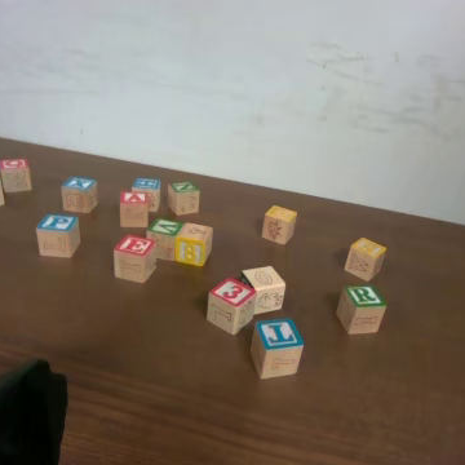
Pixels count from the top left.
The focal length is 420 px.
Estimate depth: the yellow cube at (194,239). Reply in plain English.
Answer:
In camera coordinates, the yellow cube at (194,239) has a depth of 42 centimetres.
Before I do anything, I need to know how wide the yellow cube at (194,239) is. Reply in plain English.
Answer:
The true width of the yellow cube at (194,239) is 4 centimetres.
